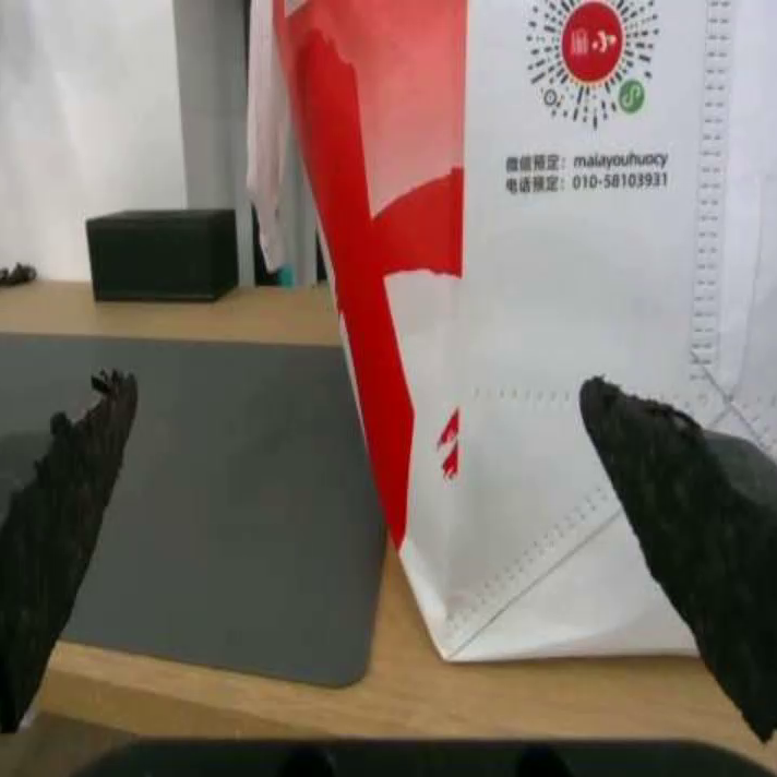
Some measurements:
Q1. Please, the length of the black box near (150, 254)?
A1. Roughly 22.5 cm.

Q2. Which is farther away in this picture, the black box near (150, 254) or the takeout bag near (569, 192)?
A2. The black box.

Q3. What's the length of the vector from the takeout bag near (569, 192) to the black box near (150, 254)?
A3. Roughly 68.6 cm.

